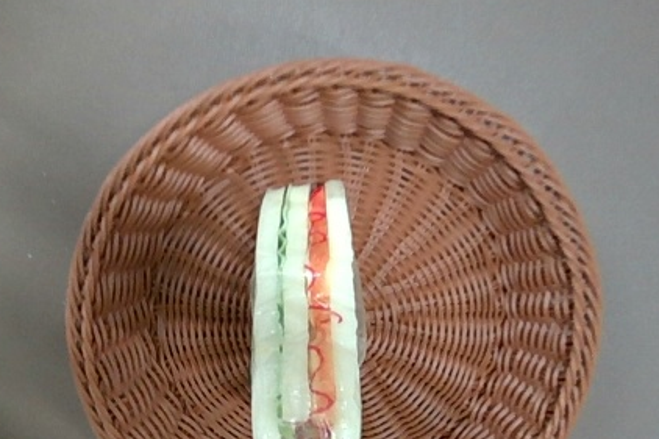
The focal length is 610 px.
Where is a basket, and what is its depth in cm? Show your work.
Pixel: (480, 292)
Endpoints: (93, 424), (573, 201)
Apparent size = sqrt((573 - 93)^2 + (424 - 201)^2) = 529 px
Physical size ≈ 29.1 cm
Distance = focal length * physical size / apparent size = 610 * 29.1 / 529 = 33.6 cm
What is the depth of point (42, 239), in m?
0.379
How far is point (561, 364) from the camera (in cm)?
33.7
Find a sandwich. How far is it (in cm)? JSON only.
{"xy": [308, 331], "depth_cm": 28.5}
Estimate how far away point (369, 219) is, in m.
0.358
